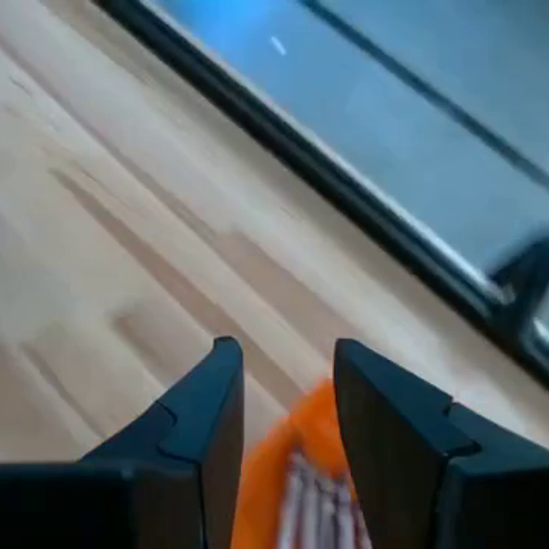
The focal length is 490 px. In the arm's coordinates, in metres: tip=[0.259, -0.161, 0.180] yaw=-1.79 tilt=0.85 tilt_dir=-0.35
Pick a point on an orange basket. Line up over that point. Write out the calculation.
Orange basket: at (260, 470)
Spot straight below the gripper: (220, 462)
Error right in the image: about 0.021 m
Error up in the image: about -0.005 m
Image right, in the arm's axes = (cos(yaw), sin(yaw)) = (cos(-1.79), sin(-1.79)) = (-0.217, -0.976)
Image up, in the arm's axes = (-sin(yaw), cos(yaw)) = (0.976, -0.217)
Move = error right * image right + error up * image up = 0.021 * (-0.217, -0.976) + (-0.005) * (0.976, -0.217) = (-0.009, -0.019) m
Goal = tip + move = (0.259, -0.161) + (-0.009, -0.019) = (0.250, -0.180) m
Distance to move = sqrt((-0.009)^2 + (-0.019)^2) = 0.021 m
Lined up already (within 0.02 m)? 0.021 >= 0.02, so no
